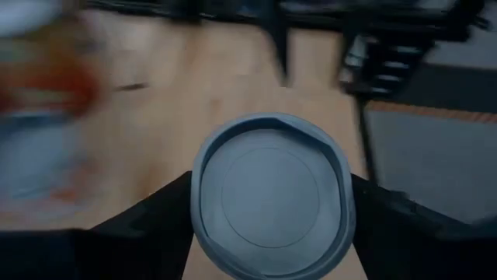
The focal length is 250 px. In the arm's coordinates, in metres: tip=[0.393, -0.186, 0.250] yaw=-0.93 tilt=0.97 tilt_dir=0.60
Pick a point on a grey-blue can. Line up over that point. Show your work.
Grey-blue can: at (272, 204)
Spot straight below the gripper: (273, 186)
Offset right in the picture ≈ -0.003 m
Offset up in the picture ≈ -0.012 m
Picture right, in the arm's axes = (cos(yaw), sin(yaw)) = (cos(-0.93), sin(-0.93)) = (0.598, -0.802)
Picture up, in the arm's axes = (-sin(yaw), cos(yaw)) = (0.802, 0.598)
Move = offset right × picture right + offset up × picture up = -0.003 × (0.598, -0.802) + (-0.012) × (0.802, 0.598) = (-0.011, -0.005) m
New position = tip + move = (0.393, -0.186) + (-0.011, -0.005) = (0.382, -0.191) m
Distance to move = √((-0.011)² + (-0.005)²) = 0.012 m
Lined up already (within 0.02 m)? 0.012 < 0.02, so yes
